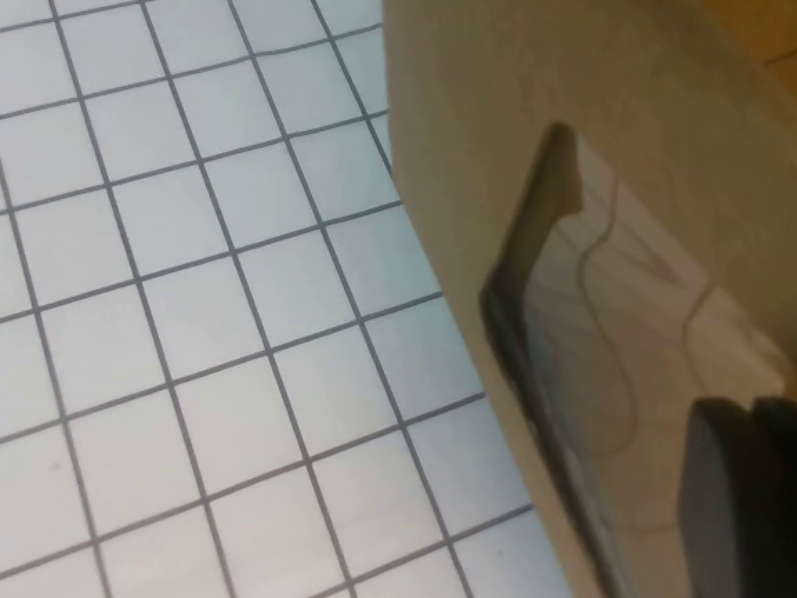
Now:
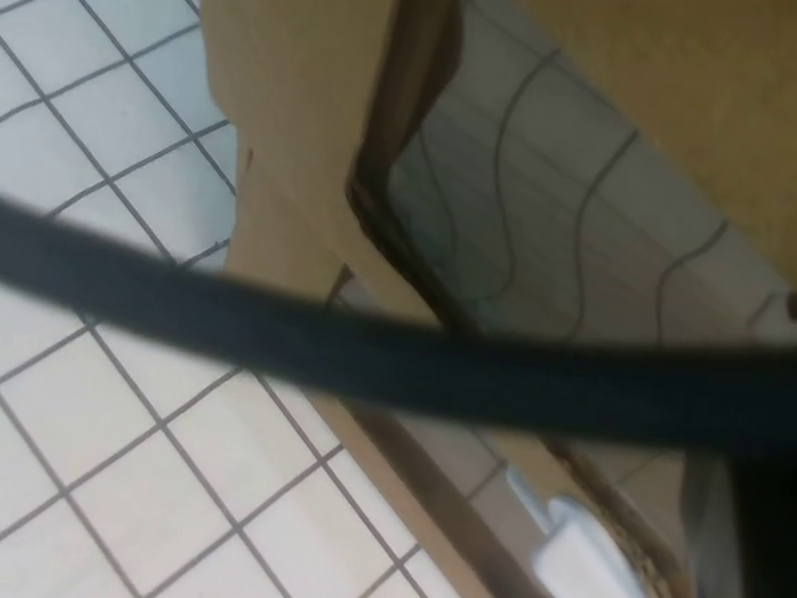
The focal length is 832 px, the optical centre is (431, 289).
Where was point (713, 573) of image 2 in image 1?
on the gripper
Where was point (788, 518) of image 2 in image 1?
on the gripper
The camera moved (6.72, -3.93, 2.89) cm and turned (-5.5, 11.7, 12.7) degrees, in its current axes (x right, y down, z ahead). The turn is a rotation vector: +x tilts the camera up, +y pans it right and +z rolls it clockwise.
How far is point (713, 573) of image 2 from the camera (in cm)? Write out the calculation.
Same point in image 1: it moves with the camera, so can't triangulate
Estimated depth: about 10.4 cm
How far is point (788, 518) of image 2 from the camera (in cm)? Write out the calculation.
Same point in image 1: it moves with the camera, so can't triangulate
Estimated depth: about 7.9 cm
